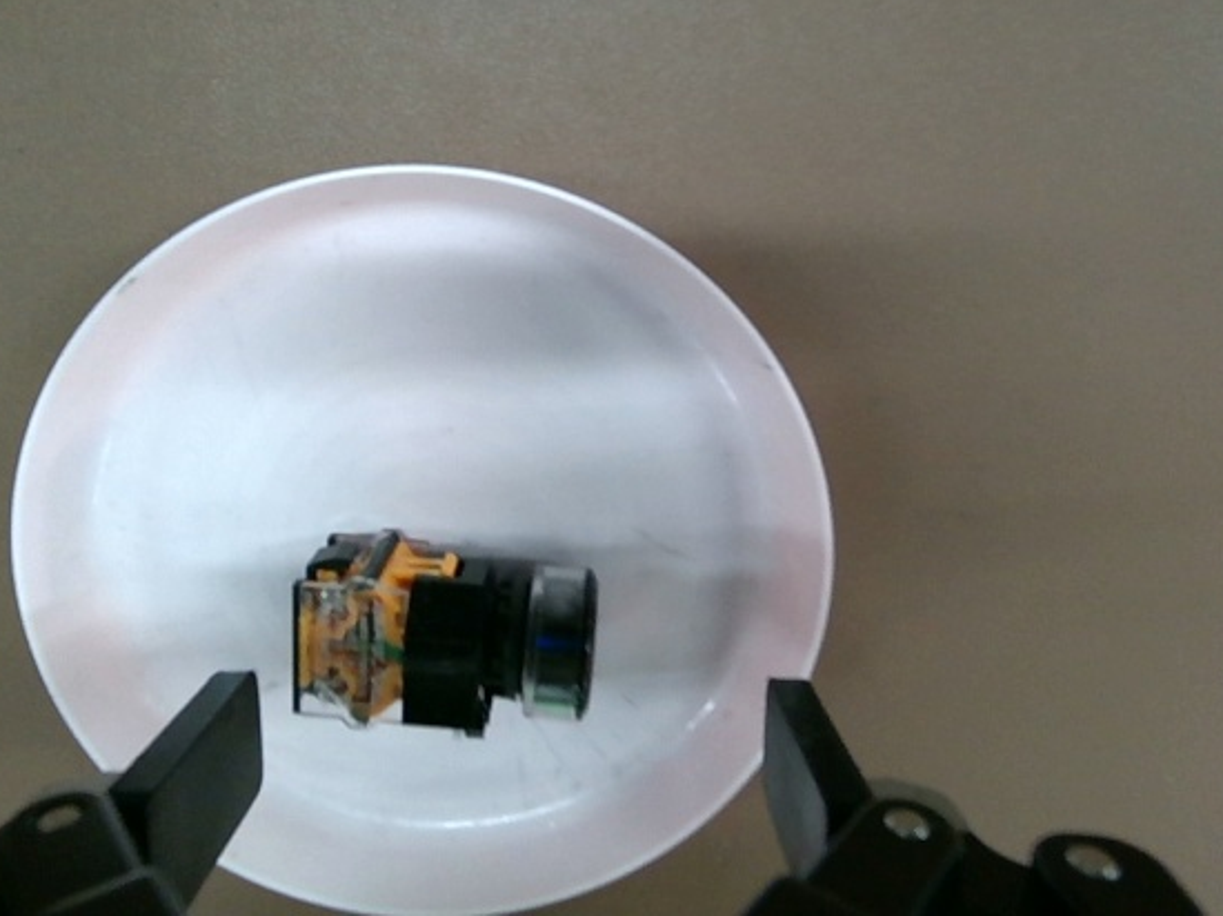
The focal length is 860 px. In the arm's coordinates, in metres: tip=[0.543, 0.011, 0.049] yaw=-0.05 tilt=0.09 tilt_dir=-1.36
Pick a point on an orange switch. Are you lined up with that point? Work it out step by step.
Orange switch: at (434, 632)
Where the gripper would land: (523, 635)
Gap right in the picture ≈ -0.019 m
Gap up in the picture ≈ 0.002 m
Picture right, in the arm's axes = (cos(yaw), sin(yaw)) = (cos(-0.05), sin(-0.05)) = (0.999, -0.050)
Picture up, in the arm's axes = (-sin(yaw), cos(yaw)) = (0.050, 0.999)
Move = gap right × picture right + gap up × picture up = -0.019 × (0.999, -0.050) + 0.002 × (0.050, 0.999) = (-0.019, 0.003) m
New position = tip + move = (0.543, 0.011) + (-0.019, 0.003) = (0.524, 0.014) m
Distance to move = √((-0.019)² + 0.003²) = 0.019 m
Lined up (within 0.02 m)? 0.019 < 0.02, so yes
